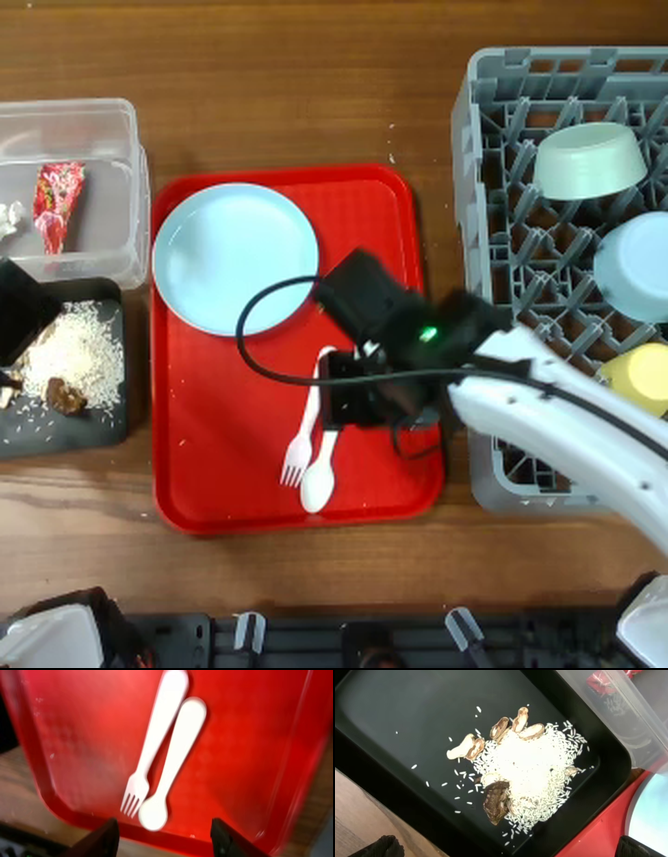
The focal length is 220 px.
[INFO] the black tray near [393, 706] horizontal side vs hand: Left
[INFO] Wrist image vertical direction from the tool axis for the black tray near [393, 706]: Up
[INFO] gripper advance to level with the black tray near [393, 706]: 15.0 centimetres
